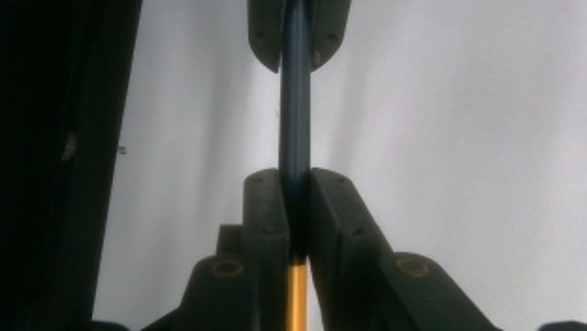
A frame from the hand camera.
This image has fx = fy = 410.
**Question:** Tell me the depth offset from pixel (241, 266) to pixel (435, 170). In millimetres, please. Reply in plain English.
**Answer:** 104 millimetres behind.

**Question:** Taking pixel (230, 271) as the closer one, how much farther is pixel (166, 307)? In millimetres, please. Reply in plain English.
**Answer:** By about 89 millimetres.

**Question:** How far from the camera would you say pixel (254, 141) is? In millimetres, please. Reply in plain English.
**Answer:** Roughly 160 millimetres from the viewpoint.

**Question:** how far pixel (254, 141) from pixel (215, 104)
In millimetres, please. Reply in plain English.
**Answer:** Roughly 21 millimetres in a straight line.

